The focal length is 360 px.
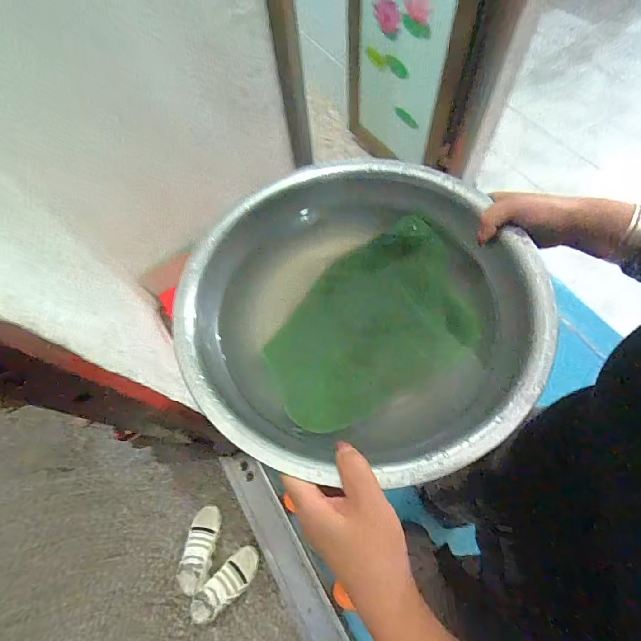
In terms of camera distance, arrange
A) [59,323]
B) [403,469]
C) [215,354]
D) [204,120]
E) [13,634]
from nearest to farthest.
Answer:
[403,469]
[215,354]
[59,323]
[204,120]
[13,634]

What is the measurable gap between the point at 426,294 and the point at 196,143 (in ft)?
2.414

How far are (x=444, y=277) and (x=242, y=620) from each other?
121.1 centimetres

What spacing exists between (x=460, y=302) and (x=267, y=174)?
0.790 m

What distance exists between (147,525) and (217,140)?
1210 mm

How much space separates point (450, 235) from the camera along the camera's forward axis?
0.420 meters

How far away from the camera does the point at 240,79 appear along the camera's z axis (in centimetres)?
77.1

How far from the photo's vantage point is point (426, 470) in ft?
0.903

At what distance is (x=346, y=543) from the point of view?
0.805 ft

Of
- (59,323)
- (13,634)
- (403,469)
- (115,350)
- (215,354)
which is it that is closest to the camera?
(403,469)

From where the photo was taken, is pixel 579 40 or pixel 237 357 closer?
pixel 237 357

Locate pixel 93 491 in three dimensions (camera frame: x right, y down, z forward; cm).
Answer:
(-78.8, 59.2, 125.9)

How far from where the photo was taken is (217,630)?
3.580 ft

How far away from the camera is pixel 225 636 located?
3.485 ft

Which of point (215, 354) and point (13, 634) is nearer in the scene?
point (215, 354)

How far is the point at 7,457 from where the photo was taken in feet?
4.440

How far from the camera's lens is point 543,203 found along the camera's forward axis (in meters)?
0.358

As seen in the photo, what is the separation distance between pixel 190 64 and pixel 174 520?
50.62 inches

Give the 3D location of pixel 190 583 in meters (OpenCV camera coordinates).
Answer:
(-0.384, 0.780, 1.075)

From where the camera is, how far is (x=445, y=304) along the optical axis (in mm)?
409

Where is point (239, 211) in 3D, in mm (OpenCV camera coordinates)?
(-93, -126, 419)

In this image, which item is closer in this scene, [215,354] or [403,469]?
[403,469]

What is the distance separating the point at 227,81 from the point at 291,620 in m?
1.440
